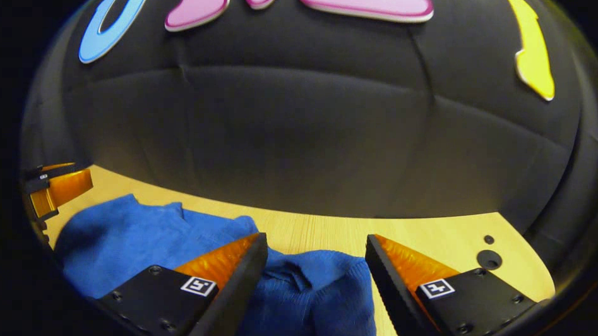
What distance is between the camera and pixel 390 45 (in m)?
0.158

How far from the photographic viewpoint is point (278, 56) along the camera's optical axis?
0.605 feet

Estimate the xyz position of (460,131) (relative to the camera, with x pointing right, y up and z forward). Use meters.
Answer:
(0.208, 0.052, 0.194)

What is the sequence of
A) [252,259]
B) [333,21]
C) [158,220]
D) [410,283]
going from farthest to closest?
[158,220], [333,21], [252,259], [410,283]

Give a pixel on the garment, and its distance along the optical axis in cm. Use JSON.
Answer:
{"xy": [302, 305], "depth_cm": 14.6}

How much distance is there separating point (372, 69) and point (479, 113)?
0.163 metres

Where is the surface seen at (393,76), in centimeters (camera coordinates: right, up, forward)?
(10.0, 11.1, 17.8)

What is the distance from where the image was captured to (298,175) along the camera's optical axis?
268 mm

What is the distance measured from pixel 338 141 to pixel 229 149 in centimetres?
14.4

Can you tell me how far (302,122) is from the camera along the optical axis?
226 millimetres

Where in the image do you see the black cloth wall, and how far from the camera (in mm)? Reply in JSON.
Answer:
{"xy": [315, 134], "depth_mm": 232}

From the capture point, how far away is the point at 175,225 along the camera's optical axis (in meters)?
0.229

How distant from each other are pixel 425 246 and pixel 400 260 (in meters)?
0.179

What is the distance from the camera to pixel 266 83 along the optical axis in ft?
0.671

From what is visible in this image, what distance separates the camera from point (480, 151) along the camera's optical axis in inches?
7.96

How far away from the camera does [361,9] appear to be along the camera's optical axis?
13.6cm

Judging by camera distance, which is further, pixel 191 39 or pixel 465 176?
pixel 465 176

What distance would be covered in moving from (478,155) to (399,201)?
0.496 ft

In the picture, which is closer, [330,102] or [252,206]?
[330,102]
